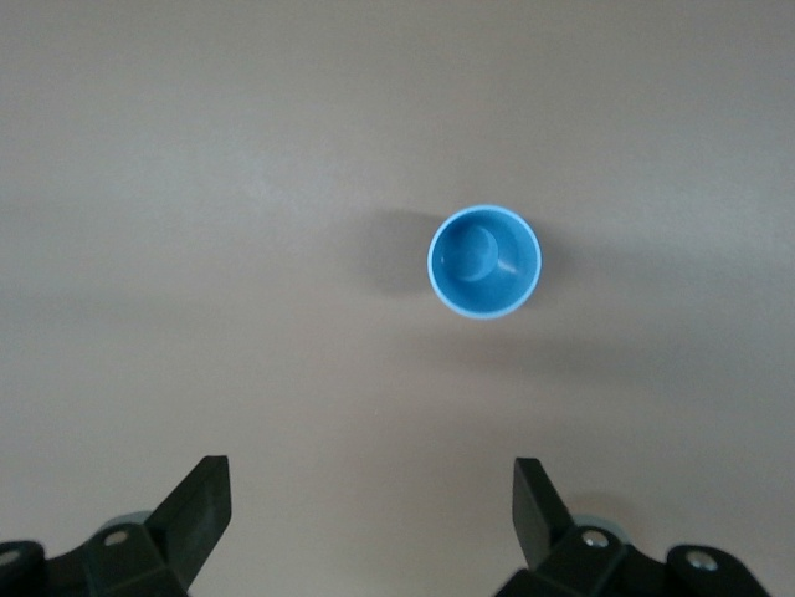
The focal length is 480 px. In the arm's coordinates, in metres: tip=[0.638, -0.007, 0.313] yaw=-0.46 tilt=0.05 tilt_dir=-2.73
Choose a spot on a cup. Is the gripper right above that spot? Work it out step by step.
Cup: at (485, 254)
Spot straight below the gripper: (402, 326)
Error right in the image ~ 0.080 m
Error up in the image ~ 0.069 m
Image right, in the arm's axes = (cos(yaw), sin(yaw)) = (cos(-0.46), sin(-0.46)) = (0.896, -0.444)
Image up, in the arm's axes = (-sin(yaw), cos(yaw)) = (0.444, 0.896)
Move = error right * image right + error up * image up = 0.080 * (0.896, -0.444) + 0.069 * (0.444, 0.896) = (0.102, 0.026) m
New position = tip + move = (0.638, -0.007) + (0.102, 0.026) = (0.740, 0.019) m
Distance to move = sqrt(0.102**2 + 0.026**2) = 0.105 m
Lined up (within 0.02 m)? 0.105 >= 0.02, so no
